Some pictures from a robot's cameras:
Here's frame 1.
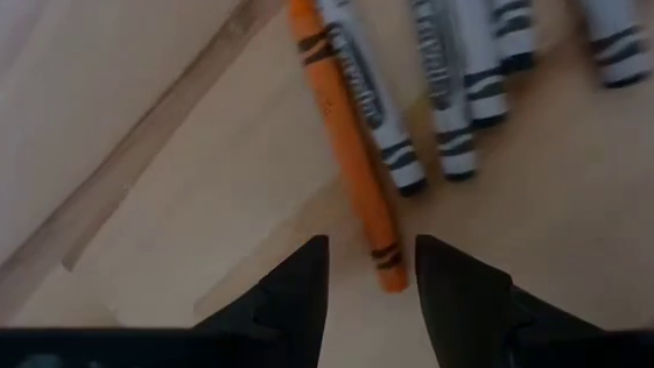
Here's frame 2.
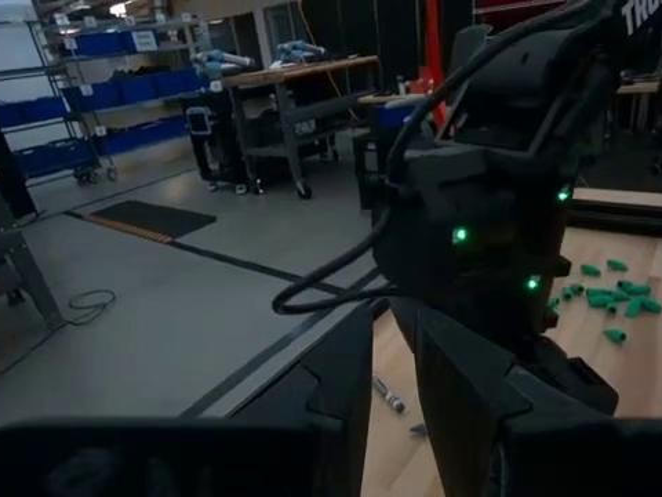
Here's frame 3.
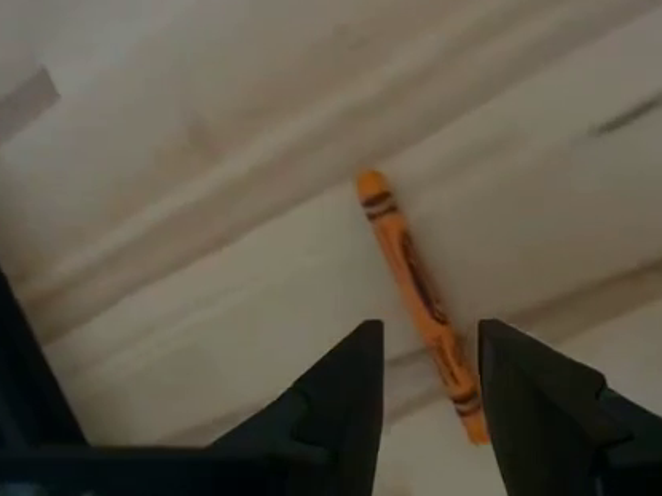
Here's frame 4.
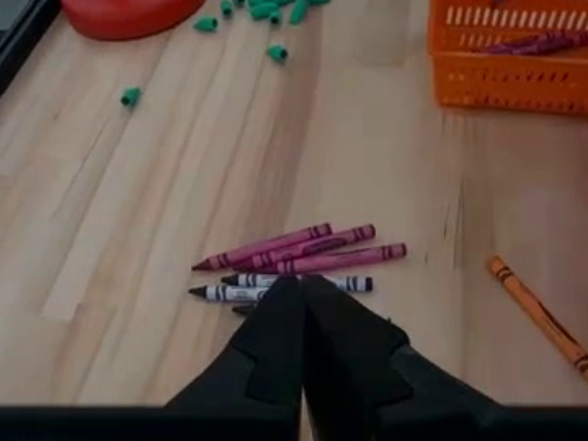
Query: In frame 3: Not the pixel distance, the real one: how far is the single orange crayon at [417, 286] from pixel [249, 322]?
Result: 0.057 metres.
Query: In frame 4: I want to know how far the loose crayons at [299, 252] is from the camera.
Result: 0.336 metres.
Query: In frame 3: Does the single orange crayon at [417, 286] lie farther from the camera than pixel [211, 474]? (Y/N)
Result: Y.
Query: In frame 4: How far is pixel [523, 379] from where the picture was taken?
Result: 0.290 metres.
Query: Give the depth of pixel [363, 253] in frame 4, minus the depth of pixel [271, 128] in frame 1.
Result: 0.217 metres.
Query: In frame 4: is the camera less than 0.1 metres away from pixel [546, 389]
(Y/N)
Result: N.
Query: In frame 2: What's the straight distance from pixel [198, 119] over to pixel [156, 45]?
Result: 1.485 metres.
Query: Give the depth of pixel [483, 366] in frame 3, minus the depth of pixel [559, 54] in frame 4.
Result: -0.324 metres.
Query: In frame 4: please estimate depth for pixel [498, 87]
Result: 0.372 metres.
